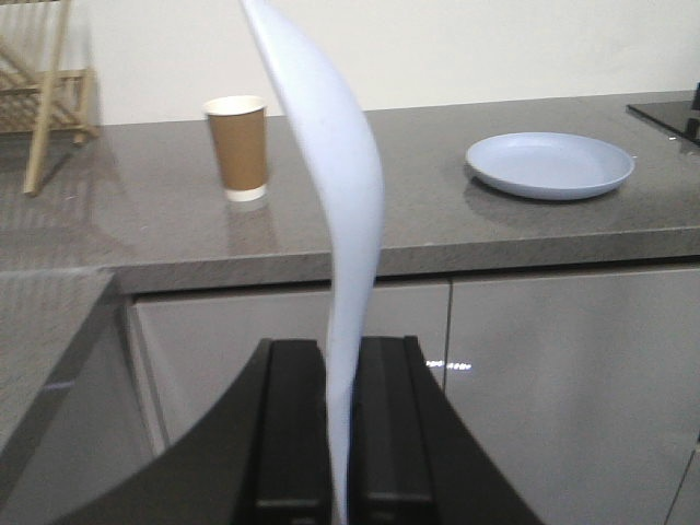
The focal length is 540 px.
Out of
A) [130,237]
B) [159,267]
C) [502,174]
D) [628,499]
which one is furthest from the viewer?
[628,499]

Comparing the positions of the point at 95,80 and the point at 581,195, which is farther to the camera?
the point at 95,80

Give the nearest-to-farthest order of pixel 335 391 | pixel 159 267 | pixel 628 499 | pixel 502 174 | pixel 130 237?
pixel 335 391, pixel 159 267, pixel 130 237, pixel 502 174, pixel 628 499

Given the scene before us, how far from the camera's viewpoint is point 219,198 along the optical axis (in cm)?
79.4

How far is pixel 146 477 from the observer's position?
72 millimetres

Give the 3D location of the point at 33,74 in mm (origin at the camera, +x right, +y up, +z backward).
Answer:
(-481, 266, -856)

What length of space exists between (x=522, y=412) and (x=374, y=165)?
77.7 centimetres

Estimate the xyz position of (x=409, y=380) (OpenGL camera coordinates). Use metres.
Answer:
(0.014, -0.026, -0.103)

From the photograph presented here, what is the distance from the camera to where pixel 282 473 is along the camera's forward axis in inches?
3.27

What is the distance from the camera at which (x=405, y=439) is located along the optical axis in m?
0.09

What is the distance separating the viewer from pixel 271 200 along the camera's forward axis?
783mm

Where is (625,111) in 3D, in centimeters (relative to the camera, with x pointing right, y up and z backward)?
(56.4, 26.2, -107.4)

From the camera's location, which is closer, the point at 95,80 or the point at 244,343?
the point at 244,343

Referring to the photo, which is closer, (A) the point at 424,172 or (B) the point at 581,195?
(B) the point at 581,195

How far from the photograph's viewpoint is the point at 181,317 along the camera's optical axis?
2.257 ft

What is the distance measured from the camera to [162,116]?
117.2cm

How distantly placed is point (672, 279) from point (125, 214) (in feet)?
2.40

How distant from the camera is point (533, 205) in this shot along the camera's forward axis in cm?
72.7

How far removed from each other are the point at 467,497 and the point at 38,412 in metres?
0.49

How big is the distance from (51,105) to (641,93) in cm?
117.0

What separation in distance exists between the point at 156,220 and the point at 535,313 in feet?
1.71

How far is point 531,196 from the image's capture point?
2.364ft

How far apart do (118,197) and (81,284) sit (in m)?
0.23
